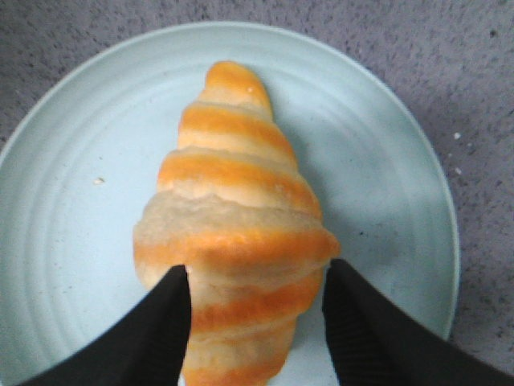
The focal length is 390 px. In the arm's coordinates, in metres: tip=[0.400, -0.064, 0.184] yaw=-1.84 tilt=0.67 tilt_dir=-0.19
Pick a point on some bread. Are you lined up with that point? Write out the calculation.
Bread: pixel (233, 213)
Where the gripper would land if lowered straight down: (267, 295)
Gap right in the image: about -0.011 m
Gap up in the image: about 0.029 m
Image right, in the arm's axes = (cos(yaw), sin(yaw)) = (cos(-1.84), sin(-1.84)) = (-0.266, -0.964)
Image up, in the arm's axes = (-sin(yaw), cos(yaw)) = (0.964, -0.266)
Move = gap right * image right + gap up * image up = -0.011 * (-0.266, -0.964) + 0.029 * (0.964, -0.266) = (0.031, 0.003) m
Target = tip + move = (0.400, -0.064) + (0.031, 0.003) = (0.431, -0.061) m
Distance to move = sqrt(0.031^2 + 0.003^2) = 0.031 m
Lined up (within 0.02 m)? 0.031 >= 0.02, so no
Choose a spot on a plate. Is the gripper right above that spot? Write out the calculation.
Plate: pixel (81, 160)
Where the gripper would land if lowered straight down: (267, 295)
Gap right in the image: about -0.093 m
Gap up in the image: about 0.071 m
Image right, in the arm's axes = (cos(yaw), sin(yaw)) = (cos(-1.84), sin(-1.84)) = (-0.266, -0.964)
Image up, in the arm's axes = (-sin(yaw), cos(yaw)) = (0.964, -0.266)
Move = gap right * image right + gap up * image up = -0.093 * (-0.266, -0.964) + 0.071 * (0.964, -0.266) = (0.093, 0.071) m
Target = tip + move = (0.400, -0.064) + (0.093, 0.071) = (0.493, 0.007) m
Distance to move = sqrt(0.093^2 + 0.071^2) = 0.117 m
Lined up (within 0.02 m)? 0.117 >= 0.02, so no
